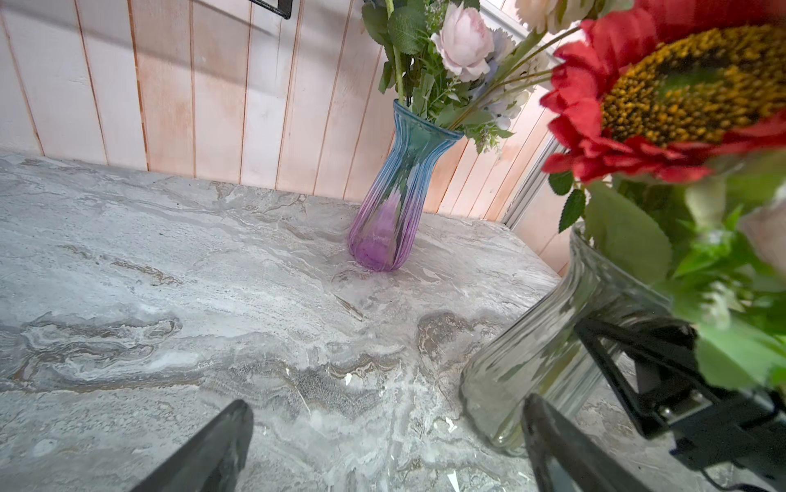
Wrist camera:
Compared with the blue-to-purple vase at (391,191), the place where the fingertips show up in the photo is lower.
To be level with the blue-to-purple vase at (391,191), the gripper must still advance 31.5 cm.
